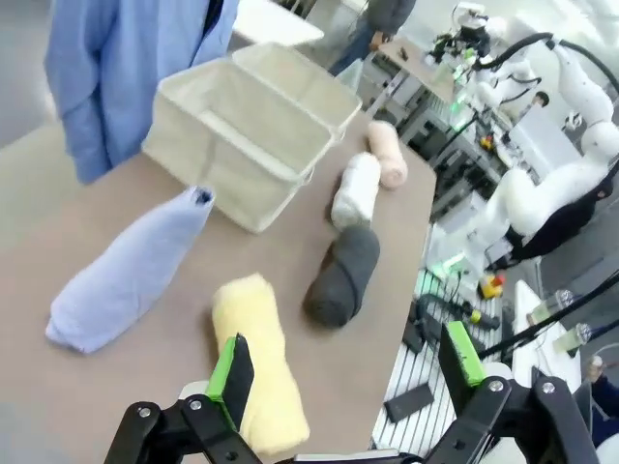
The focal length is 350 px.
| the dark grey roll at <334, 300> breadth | 0.07 m |
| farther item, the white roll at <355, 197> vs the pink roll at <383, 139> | The pink roll |
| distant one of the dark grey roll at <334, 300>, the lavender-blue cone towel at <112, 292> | The dark grey roll |
